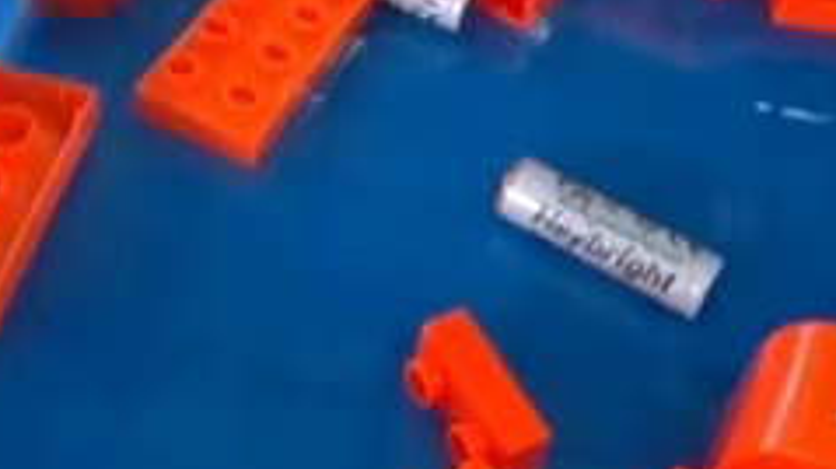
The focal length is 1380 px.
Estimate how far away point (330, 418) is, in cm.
25.2
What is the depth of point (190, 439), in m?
0.248
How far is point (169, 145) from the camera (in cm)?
29.0
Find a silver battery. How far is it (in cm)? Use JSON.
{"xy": [550, 204], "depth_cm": 27.6}
